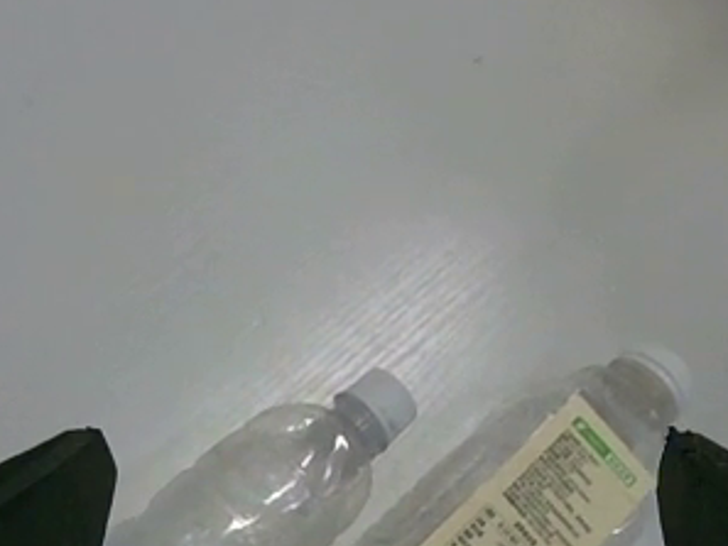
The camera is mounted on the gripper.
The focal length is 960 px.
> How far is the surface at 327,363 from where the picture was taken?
Maybe 46.1 cm.
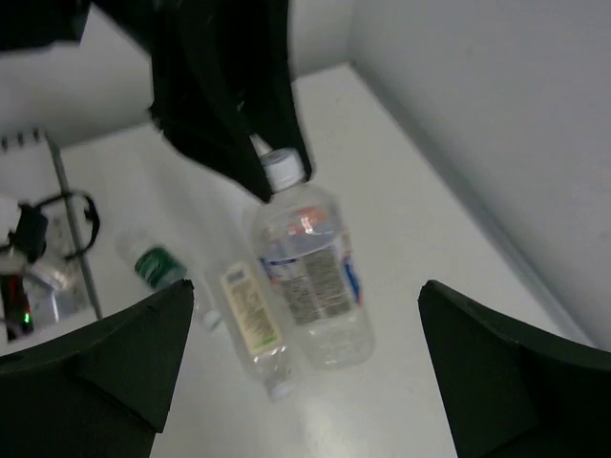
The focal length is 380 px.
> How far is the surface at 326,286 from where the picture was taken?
Maybe 27.0 cm.
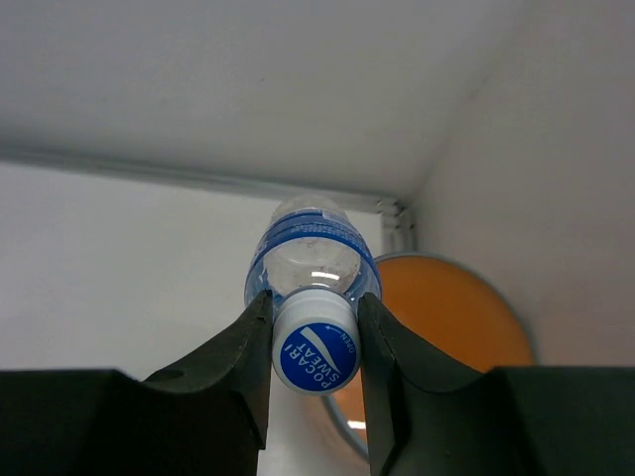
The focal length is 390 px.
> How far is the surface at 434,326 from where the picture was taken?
Maybe 52.0 cm.
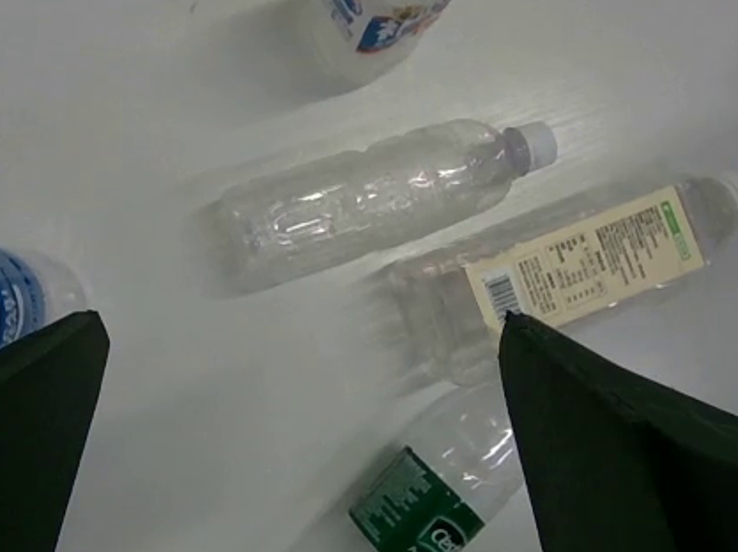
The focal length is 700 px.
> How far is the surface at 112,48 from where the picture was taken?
Maybe 43.0 cm.
